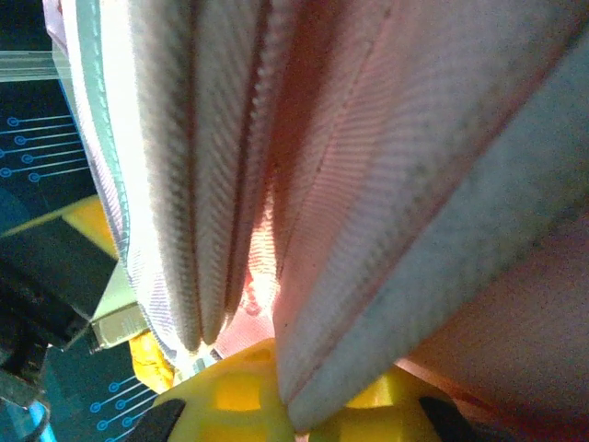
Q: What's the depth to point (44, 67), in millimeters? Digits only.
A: 689
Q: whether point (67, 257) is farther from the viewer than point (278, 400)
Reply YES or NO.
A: YES
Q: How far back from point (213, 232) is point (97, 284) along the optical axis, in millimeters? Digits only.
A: 115
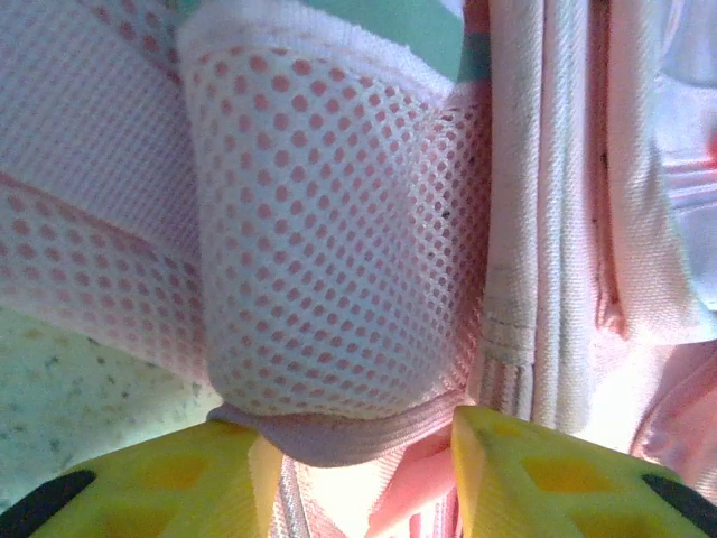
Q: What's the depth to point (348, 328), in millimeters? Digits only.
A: 77
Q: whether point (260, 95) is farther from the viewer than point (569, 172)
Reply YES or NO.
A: NO
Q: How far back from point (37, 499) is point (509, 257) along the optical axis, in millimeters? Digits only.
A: 33
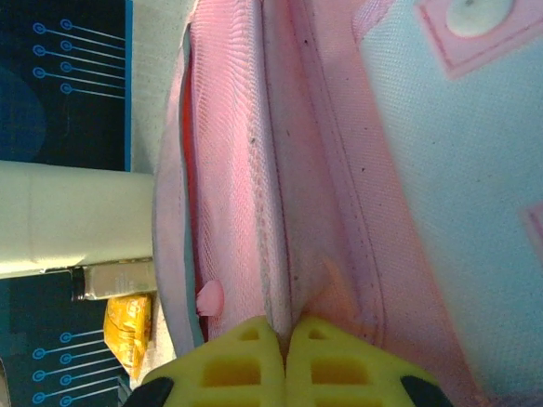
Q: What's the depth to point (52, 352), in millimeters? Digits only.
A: 622
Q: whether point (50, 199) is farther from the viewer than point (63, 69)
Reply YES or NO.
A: NO
